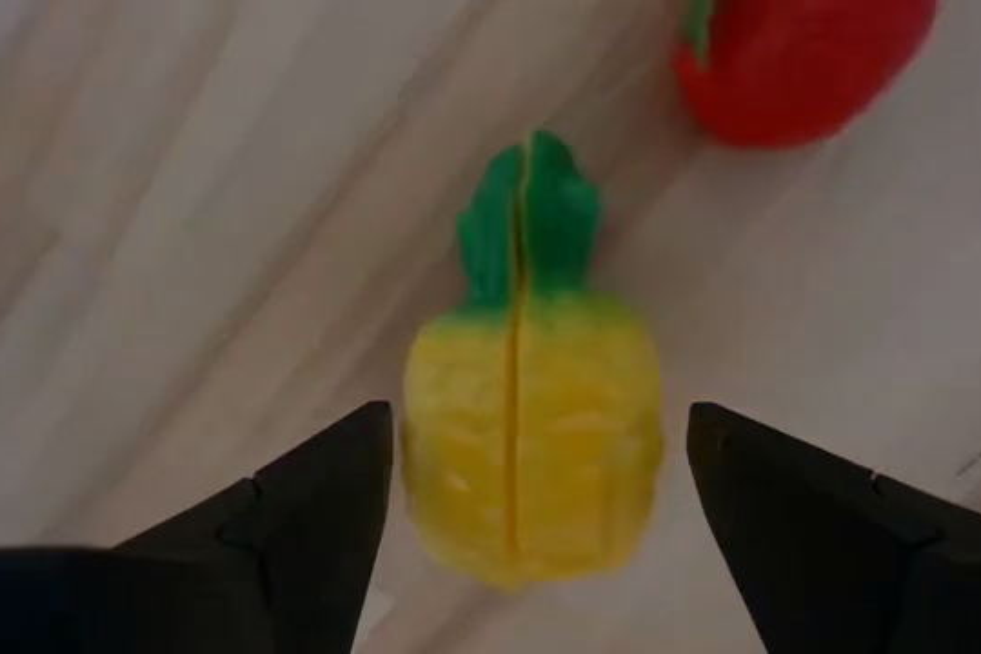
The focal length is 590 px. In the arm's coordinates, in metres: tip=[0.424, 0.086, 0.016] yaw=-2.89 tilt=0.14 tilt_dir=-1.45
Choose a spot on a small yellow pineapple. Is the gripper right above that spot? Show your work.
Small yellow pineapple: pixel (531, 375)
Going straight down, the gripper lands at: (543, 435)
Error right in the image ≈ -0.004 m
Error up in the image ≈ 0.017 m
Image right, in the arm's axes = (cos(yaw), sin(yaw)) = (cos(-2.89), sin(-2.89)) = (-0.969, -0.249)
Image up, in the arm's axes = (-sin(yaw), cos(yaw)) = (0.249, -0.969)
Move = error right · image right + error up · image up = -0.004 · (-0.969, -0.249) + 0.017 · (0.249, -0.969) = (0.008, -0.015) m
New position = tip + move = (0.424, 0.086) + (0.008, -0.015) = (0.432, 0.071) m
Distance to move = √(0.008² + (-0.015)²) = 0.017 m
Lined up (within 0.02 m)? 0.017 < 0.02, so yes
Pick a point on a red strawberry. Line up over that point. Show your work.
Red strawberry: pixel (785, 64)
Going straight down, the gripper lands at: (543, 435)
Error right in the image ≈ 0.036 m
Error up in the image ≈ 0.063 m
Image right, in the arm's axes = (cos(yaw), sin(yaw)) = (cos(-2.89), sin(-2.89)) = (-0.969, -0.249)
Image up, in the arm's axes = (-sin(yaw), cos(yaw)) = (0.249, -0.969)
Move = error right · image right + error up · image up = 0.036 · (-0.969, -0.249) + 0.063 · (0.249, -0.969) = (-0.019, -0.070) m
New position = tip + move = (0.424, 0.086) + (-0.019, -0.070) = (0.405, 0.016) m
Distance to move = √((-0.019)² + (-0.070)²) = 0.073 m
Lined up to begin with (within 0.02 m)? 0.073 ≥ 0.02, so no
